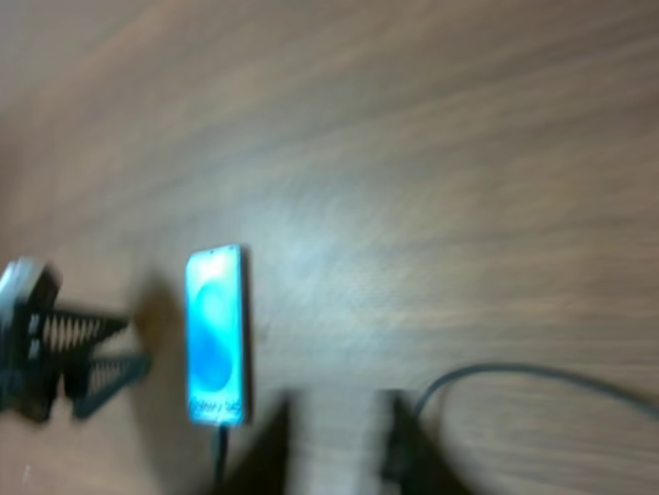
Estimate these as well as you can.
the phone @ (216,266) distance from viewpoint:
38.7 centimeters
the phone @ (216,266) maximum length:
14.7 centimeters
